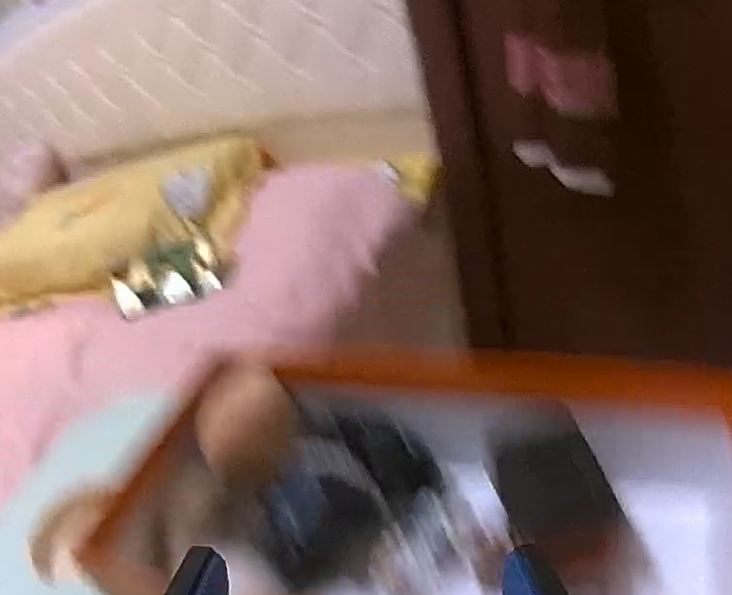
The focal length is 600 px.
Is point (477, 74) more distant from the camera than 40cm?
Yes
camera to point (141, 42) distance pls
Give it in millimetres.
987mm
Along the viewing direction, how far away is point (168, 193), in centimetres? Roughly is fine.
79cm
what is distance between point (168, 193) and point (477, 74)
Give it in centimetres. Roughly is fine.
45cm
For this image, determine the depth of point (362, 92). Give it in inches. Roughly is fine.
34in
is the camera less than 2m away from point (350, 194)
Yes
